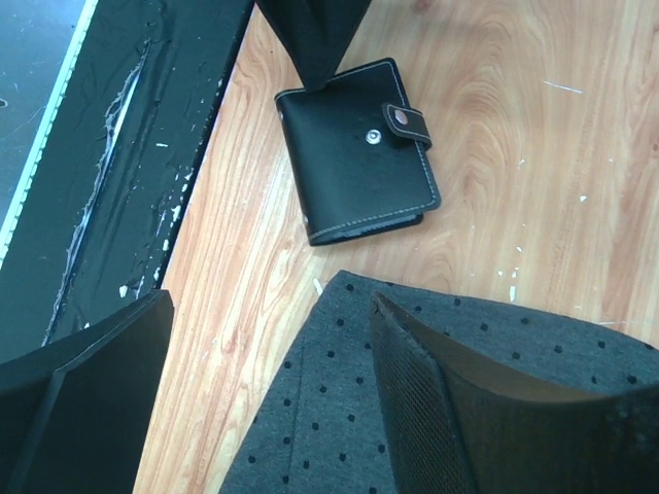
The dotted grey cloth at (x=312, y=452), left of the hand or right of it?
From the hand's current position, the dotted grey cloth at (x=312, y=452) is to the right.

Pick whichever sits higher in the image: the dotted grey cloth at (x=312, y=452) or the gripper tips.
In the image, the gripper tips appear higher than the dotted grey cloth at (x=312, y=452).

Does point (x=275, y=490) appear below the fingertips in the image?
Yes.

